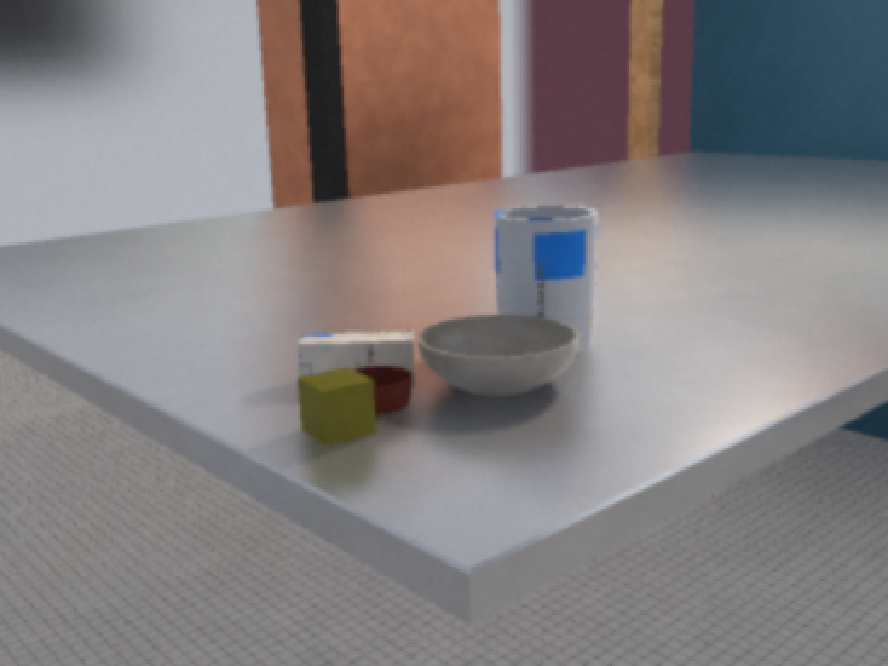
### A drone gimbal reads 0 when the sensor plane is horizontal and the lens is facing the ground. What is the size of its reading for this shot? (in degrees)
75

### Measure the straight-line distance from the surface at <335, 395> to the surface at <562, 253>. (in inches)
9

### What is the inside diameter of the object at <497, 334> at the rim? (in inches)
4

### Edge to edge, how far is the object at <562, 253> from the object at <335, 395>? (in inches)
7

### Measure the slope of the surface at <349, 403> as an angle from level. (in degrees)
90

